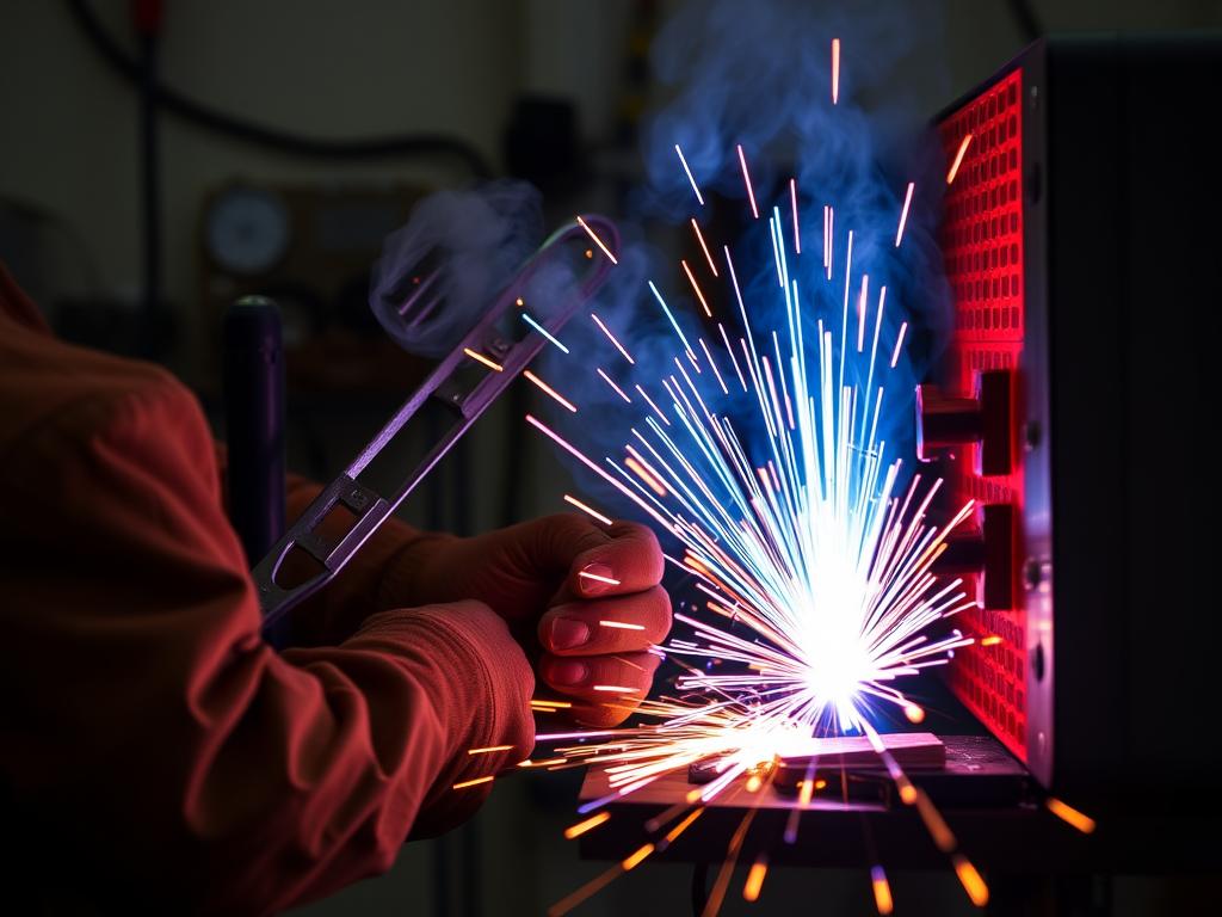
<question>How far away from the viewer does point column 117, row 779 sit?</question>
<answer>82.3 cm</answer>
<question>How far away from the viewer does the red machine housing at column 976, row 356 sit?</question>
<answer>99.7 cm</answer>
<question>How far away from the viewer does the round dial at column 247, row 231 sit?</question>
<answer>218.3 cm</answer>
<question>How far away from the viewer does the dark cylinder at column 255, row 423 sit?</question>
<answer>114.7 cm</answer>
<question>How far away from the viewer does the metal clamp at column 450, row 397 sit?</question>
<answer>105.3 cm</answer>
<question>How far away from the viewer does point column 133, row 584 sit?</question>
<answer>83.2 cm</answer>
